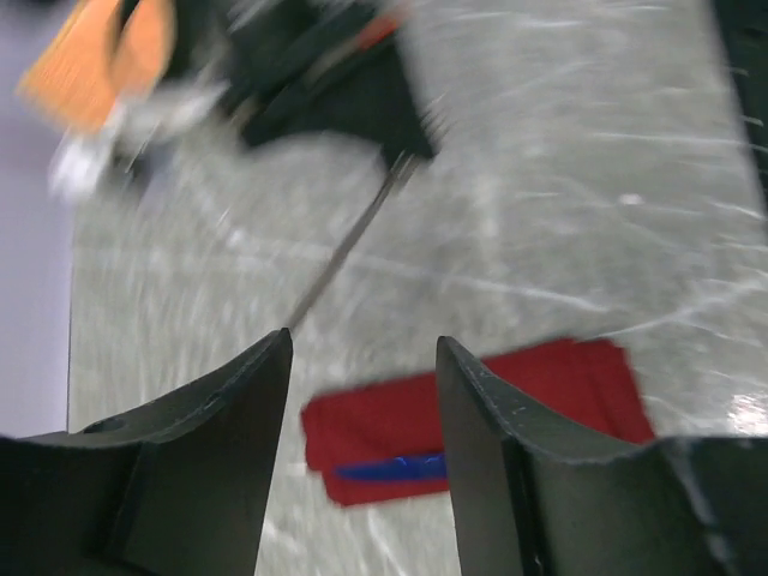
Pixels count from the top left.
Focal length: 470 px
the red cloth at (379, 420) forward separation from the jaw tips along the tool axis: 0.08 meters
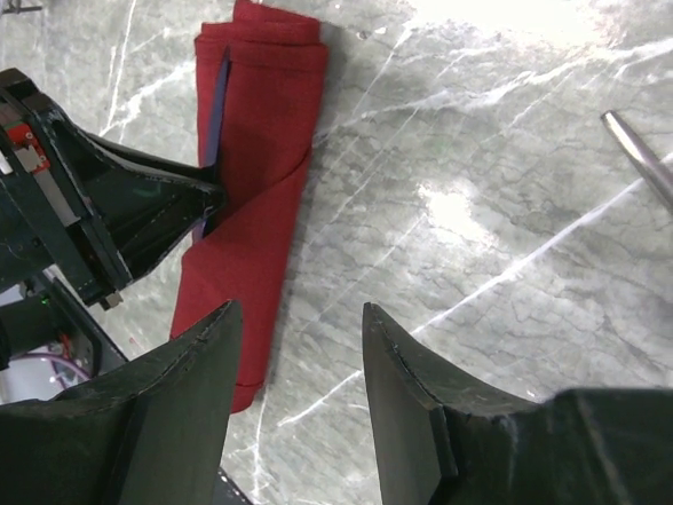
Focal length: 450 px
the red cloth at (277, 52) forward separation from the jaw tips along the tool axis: 0.13 meters
